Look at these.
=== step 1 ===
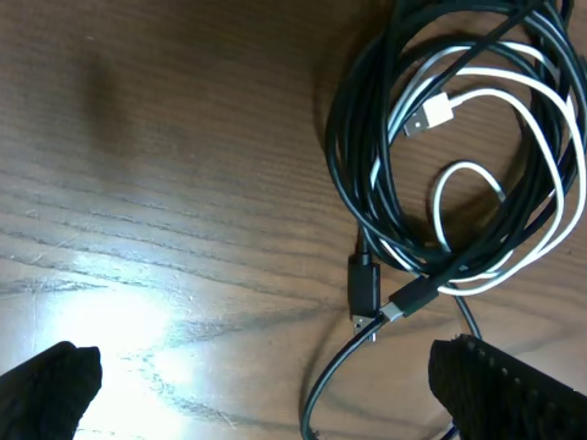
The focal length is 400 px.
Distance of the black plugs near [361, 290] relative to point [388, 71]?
Best guess: 0.104m.
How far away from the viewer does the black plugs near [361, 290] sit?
0.203m from the camera.
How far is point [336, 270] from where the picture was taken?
The camera is 0.205m from point [336, 270].
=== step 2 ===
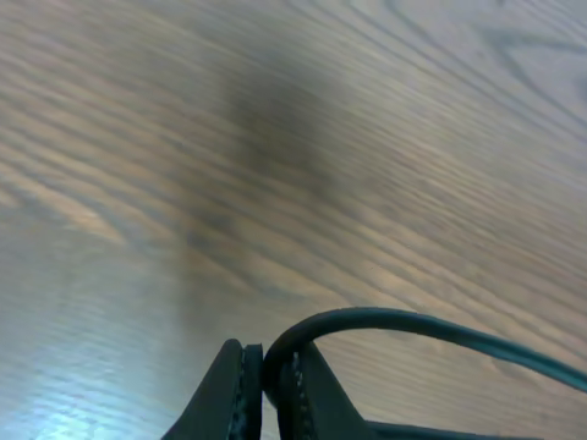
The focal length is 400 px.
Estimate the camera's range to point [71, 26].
About 0.228m from the camera.
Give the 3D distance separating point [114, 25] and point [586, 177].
Close to 0.363m.
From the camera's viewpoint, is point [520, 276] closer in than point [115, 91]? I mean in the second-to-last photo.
no
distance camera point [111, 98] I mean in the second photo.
Roughly 0.227m from the viewpoint.
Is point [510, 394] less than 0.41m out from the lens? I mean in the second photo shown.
yes
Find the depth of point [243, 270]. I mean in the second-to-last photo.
Point [243, 270] sits about 0.187m away.
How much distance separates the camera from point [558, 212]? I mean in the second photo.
The camera is 0.312m from point [558, 212].
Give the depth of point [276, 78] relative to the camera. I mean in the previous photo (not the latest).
About 0.172m.
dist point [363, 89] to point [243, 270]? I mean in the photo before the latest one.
~0.099m
